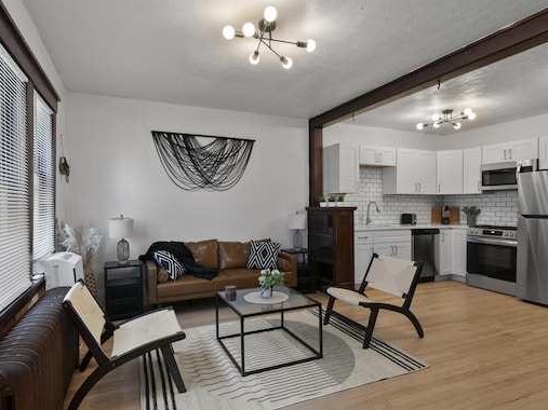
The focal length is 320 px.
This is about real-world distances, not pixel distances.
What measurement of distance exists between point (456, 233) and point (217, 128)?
14.3ft

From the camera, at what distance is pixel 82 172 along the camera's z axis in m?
3.93

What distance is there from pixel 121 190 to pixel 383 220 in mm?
4461

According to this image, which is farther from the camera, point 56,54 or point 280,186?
point 280,186

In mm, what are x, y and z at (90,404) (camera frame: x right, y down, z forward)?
(-1237, 1338, 2131)

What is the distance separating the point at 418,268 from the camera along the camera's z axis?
3305 millimetres

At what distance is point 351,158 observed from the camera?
5315 millimetres

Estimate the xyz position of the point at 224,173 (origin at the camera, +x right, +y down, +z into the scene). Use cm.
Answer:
(-74, -47, 473)

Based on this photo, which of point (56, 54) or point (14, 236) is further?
point (56, 54)

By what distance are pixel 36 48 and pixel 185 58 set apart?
122 centimetres

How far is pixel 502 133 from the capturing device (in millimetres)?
5682

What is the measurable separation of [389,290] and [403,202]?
10.4 feet

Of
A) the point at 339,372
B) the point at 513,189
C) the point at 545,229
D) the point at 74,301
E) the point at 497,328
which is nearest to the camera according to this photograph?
the point at 74,301

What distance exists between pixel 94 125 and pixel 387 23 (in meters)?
3.50

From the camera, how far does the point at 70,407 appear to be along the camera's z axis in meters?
1.98

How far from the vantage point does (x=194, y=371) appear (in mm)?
2547

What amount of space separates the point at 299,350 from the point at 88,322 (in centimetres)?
175

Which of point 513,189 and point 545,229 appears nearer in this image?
point 545,229

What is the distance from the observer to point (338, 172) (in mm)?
5219

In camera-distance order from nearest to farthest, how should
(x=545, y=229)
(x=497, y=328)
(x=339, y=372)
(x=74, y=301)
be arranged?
(x=74, y=301) < (x=339, y=372) < (x=497, y=328) < (x=545, y=229)

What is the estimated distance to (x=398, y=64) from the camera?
330 cm

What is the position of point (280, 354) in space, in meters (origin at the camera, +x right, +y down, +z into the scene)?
(0.05, 1.29, 2.84)

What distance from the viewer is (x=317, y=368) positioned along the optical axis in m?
2.63
